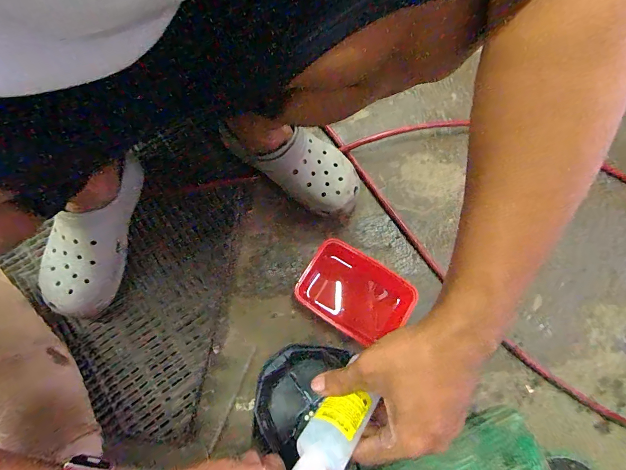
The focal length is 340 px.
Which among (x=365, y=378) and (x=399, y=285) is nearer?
(x=365, y=378)

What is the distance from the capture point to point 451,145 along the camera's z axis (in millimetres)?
679

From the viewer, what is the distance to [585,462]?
0.511m

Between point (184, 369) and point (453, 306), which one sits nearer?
point (453, 306)

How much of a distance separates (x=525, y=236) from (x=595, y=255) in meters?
0.582

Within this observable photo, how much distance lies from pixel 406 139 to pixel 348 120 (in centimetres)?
12.3

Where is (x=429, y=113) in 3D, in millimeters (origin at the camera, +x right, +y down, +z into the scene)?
(238, -249, 701)

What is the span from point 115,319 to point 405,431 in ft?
1.560

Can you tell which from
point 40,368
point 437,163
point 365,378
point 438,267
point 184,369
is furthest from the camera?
point 437,163

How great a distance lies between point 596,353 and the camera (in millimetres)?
579

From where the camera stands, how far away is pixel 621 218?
2.170 feet

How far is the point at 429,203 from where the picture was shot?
0.654 m

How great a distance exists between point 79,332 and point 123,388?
11.3cm

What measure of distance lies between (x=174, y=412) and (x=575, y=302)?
2.266 ft

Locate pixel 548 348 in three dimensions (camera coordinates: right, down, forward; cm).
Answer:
(39.0, 18.8, 56.6)

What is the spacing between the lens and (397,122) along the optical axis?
0.708 meters

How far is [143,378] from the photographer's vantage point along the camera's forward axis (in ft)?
1.707

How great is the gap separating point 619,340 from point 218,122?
781 millimetres

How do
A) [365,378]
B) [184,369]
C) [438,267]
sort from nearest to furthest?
[365,378] → [184,369] → [438,267]

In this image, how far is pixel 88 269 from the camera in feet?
1.669

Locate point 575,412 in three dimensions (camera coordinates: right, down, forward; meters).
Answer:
(0.410, 0.278, 0.536)

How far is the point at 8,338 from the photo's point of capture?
429mm

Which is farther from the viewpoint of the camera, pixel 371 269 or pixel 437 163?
pixel 437 163
